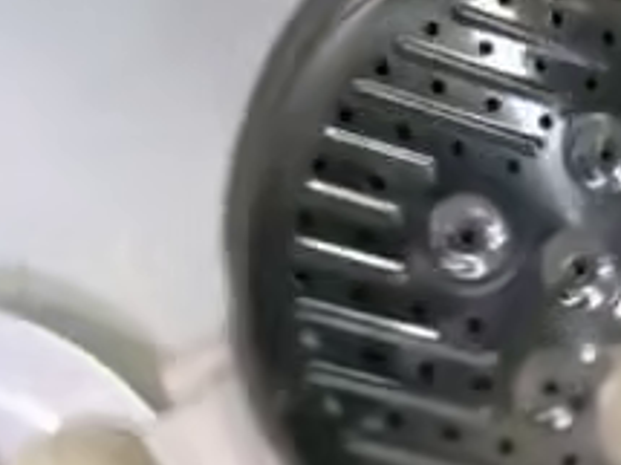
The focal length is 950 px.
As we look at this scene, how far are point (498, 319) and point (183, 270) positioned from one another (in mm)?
200

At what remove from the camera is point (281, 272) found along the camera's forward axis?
0.384 metres

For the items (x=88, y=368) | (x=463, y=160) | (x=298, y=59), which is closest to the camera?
(x=298, y=59)

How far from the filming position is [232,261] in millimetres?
317

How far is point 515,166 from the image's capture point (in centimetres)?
39.4

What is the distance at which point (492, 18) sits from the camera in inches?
15.72

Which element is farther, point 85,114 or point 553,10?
point 85,114

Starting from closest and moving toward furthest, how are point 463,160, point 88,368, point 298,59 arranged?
point 298,59 < point 463,160 < point 88,368

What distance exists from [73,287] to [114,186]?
57 mm

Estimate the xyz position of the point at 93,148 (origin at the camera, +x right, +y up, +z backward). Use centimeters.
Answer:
(-11.0, 4.3, -53.1)

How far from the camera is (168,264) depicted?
0.527 m

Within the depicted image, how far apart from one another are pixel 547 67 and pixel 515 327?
0.113m

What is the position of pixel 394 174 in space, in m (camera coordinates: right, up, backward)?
(0.035, 0.024, -0.390)

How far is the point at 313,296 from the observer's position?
38.5 cm

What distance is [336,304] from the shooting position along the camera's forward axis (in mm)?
385

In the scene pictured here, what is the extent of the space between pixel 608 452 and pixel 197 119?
11.32 inches

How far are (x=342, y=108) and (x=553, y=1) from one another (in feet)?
0.343

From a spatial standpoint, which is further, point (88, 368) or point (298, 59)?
point (88, 368)

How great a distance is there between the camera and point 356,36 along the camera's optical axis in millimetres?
392

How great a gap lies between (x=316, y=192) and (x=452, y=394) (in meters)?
0.099

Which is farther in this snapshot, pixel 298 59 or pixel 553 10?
pixel 553 10

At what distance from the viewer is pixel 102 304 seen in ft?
1.709

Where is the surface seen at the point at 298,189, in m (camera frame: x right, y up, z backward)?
(-0.003, 0.017, -0.387)
